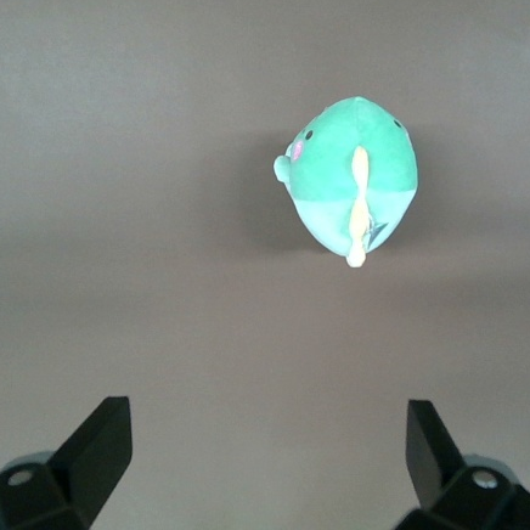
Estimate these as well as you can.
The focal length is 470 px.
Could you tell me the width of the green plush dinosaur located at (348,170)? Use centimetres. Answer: 10.5 centimetres
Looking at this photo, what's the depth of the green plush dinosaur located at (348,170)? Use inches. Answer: 13.6 inches
